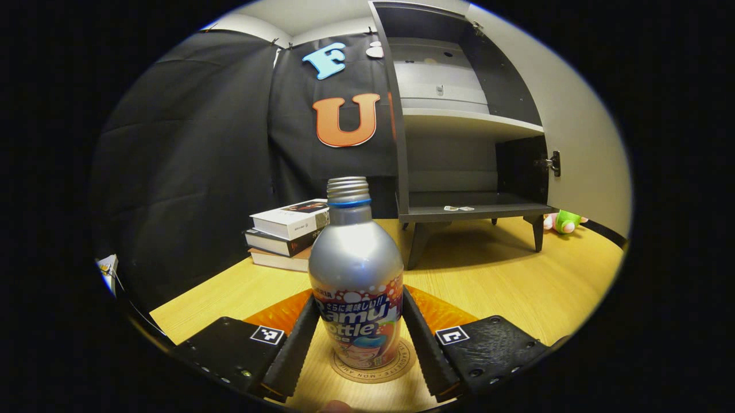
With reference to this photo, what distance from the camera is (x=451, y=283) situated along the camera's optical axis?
0.943 ft

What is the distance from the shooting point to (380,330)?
9.8 centimetres

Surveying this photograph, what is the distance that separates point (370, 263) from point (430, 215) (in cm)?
22.3

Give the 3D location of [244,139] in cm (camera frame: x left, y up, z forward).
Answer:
(53.5, 34.6, 63.1)

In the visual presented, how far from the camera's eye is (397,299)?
0.104 meters

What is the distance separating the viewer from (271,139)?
2.442ft

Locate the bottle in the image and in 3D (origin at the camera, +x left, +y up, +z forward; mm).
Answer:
[355,275], at (5, -40, 90)

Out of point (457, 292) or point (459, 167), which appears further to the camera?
point (459, 167)

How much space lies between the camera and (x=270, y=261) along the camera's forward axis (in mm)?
375

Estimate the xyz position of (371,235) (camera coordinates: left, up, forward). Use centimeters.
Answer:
(-0.4, -1.8, 10.4)

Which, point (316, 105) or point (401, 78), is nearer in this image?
point (401, 78)

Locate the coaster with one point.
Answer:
(373, 367)

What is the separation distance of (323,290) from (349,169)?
0.673 meters

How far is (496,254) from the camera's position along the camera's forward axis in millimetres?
345

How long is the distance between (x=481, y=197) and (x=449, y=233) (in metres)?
0.173

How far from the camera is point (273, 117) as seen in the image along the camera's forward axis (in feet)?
2.378

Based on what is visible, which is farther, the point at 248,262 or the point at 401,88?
the point at 401,88

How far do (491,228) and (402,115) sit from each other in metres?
0.502

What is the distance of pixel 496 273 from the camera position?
280mm
